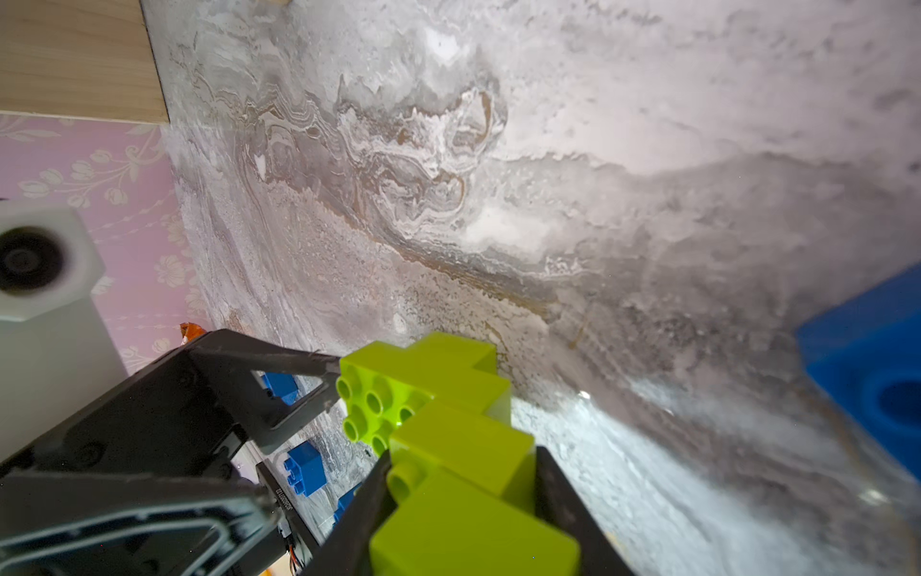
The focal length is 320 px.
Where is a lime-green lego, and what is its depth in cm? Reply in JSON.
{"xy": [449, 438], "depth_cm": 8.0}
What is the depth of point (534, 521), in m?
0.06
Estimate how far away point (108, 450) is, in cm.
12.3
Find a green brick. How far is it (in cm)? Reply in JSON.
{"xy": [391, 378], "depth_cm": 10.9}
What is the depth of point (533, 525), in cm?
6.1
